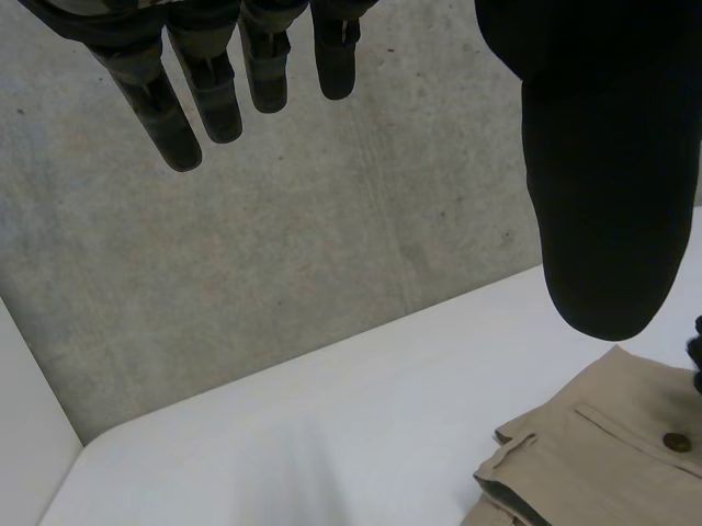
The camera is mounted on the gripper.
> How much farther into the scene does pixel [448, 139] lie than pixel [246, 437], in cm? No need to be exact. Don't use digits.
Sixteen centimetres
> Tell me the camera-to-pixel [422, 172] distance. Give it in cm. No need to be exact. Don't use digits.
Seventy-one centimetres
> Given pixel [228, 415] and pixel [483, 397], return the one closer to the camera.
Pixel [483, 397]
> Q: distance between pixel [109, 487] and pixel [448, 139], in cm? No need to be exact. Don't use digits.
Seventy centimetres
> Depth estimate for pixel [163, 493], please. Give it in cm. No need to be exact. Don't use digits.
Fifty centimetres
